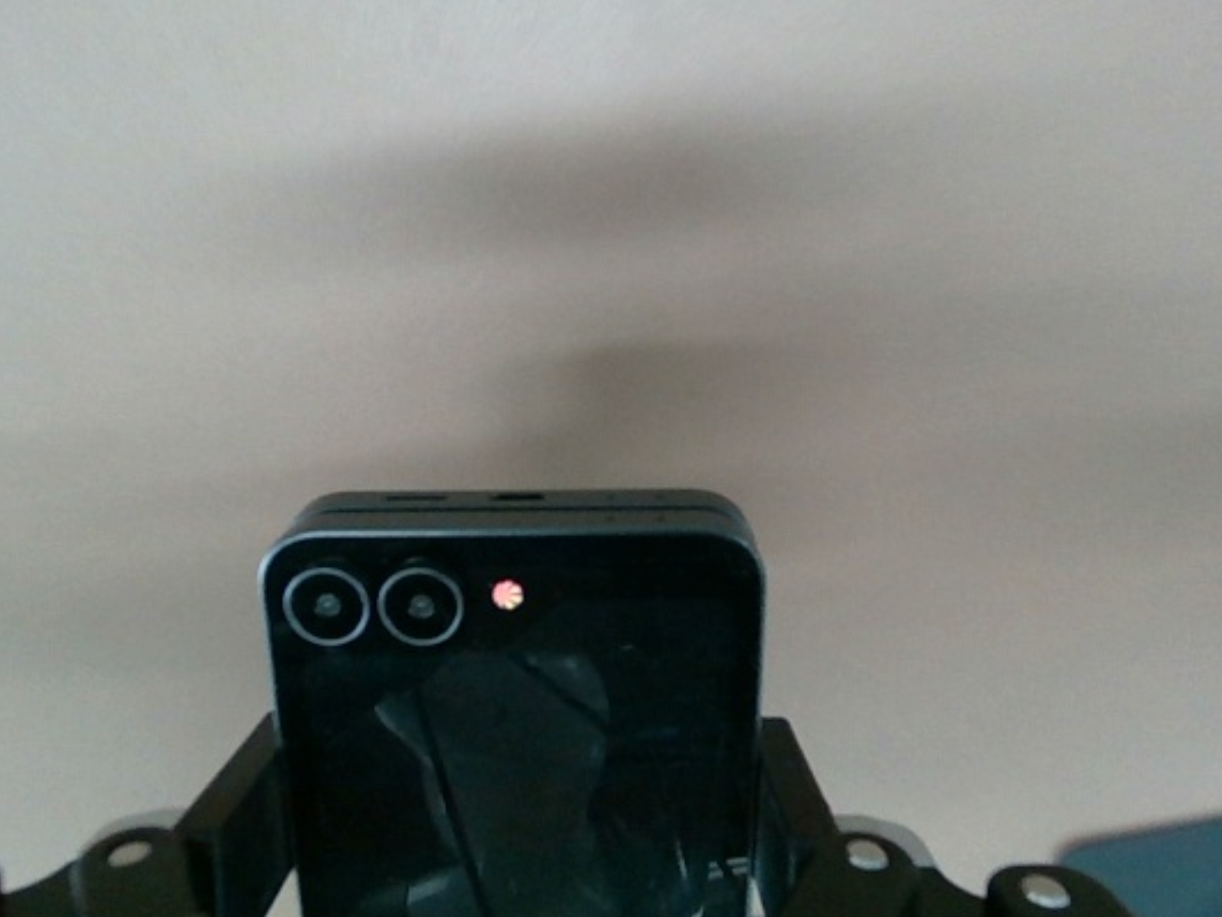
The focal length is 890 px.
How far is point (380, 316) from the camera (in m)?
0.26
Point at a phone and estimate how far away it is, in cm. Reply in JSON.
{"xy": [517, 674], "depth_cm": 12.9}
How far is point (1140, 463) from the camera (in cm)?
27.2
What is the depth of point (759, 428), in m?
0.27
